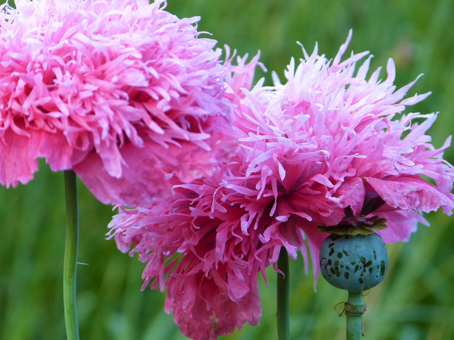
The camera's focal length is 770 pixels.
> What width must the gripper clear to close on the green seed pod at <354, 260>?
26 millimeters.
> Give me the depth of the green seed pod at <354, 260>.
294 millimeters.
